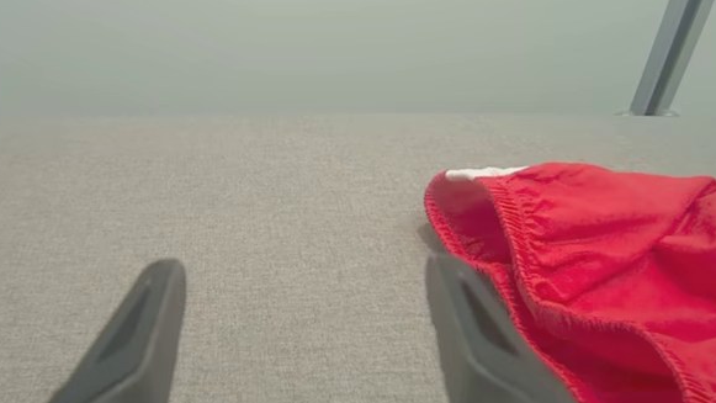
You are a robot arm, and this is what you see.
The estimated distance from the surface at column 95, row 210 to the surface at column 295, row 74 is 19.6 inches.
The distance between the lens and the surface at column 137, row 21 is 29.5 inches.
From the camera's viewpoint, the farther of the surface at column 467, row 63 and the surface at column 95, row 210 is the surface at column 467, row 63.
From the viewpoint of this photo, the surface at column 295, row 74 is 32.2 inches away.
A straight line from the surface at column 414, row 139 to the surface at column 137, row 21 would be 17.8 inches long.
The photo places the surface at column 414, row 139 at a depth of 19.1 inches.
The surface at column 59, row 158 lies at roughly 16.2 inches from the camera.
